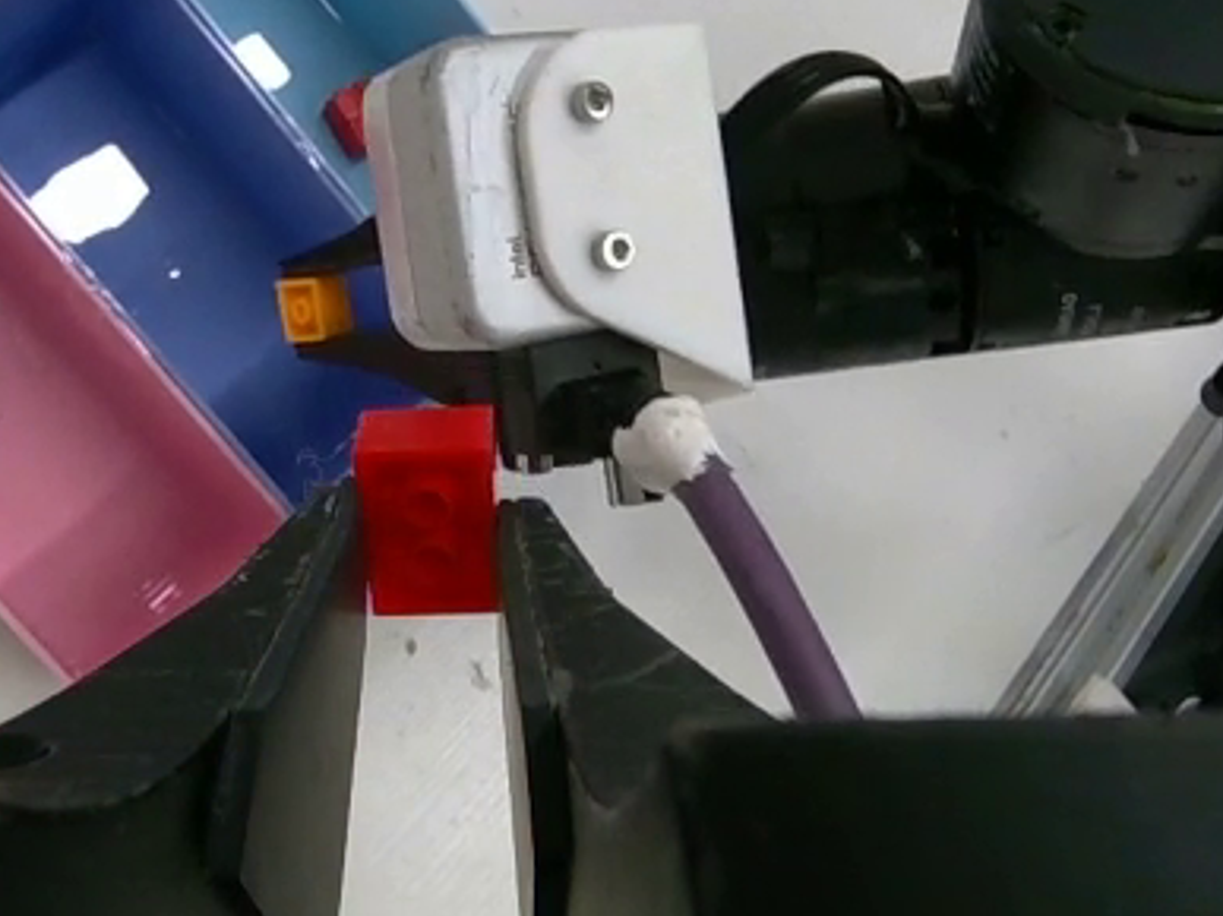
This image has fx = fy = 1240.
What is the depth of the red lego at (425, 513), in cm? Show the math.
Actual span ≈ 2.4 cm
Edge pixels: (425, 409), (425, 611)
Span in pixels = 611 − 409 = 202 px
Depth = focal length × actual span ÷ span in pixels = 1240 × 2.4 ÷ 202 = 14.7 cm
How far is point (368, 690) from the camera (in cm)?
42.1
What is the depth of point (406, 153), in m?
0.178
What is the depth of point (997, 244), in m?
0.226
